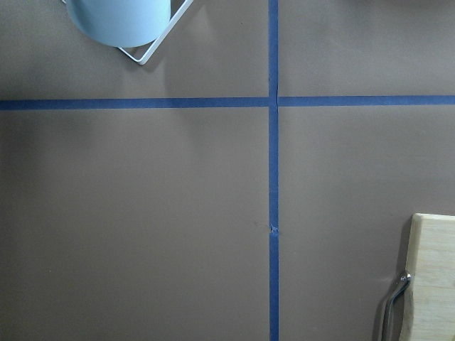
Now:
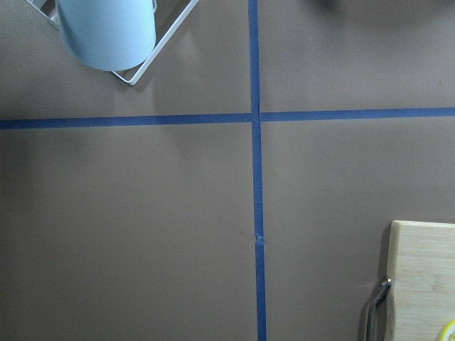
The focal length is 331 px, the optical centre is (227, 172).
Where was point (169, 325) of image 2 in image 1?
[178, 318]
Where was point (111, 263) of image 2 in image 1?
[118, 253]
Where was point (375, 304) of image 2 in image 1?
[392, 299]
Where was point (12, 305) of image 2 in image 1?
[15, 294]
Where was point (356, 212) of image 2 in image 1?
[376, 204]
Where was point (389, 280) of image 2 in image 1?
[409, 276]
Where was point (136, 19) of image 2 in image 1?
out of view
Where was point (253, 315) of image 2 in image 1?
[265, 308]
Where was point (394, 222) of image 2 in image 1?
[416, 215]
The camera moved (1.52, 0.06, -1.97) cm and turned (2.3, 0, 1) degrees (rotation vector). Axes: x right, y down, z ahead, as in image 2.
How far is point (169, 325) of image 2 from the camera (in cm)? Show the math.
Same point in image 1: (178, 318)
Lens distortion: small
With the camera's turn undone = (178, 318) rotated by (-2.3, 0, -1) degrees = (180, 335)
Disparity in x = 180 - 169 = 11 px
Pixels from centre = 180 - 227 = -47 px
Depth = (focal length · move right - pixels from centre · move ahead) / disparity = (331 · 1.52 - (-47) · (-1.97)) / 11 = (503.12 - 92.59) / 11 = 410.53 / 11 = 37.3 cm
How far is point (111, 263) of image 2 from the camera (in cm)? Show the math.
Same point in image 1: (118, 253)
Lens distortion: small
With the camera's turn undone = (118, 253) rotated by (-2.3, 0, -1) degrees = (118, 269)
Disparity in x = 118 - 111 = 7 px, too small to triangulate
Depth ≈ 36.4 cm
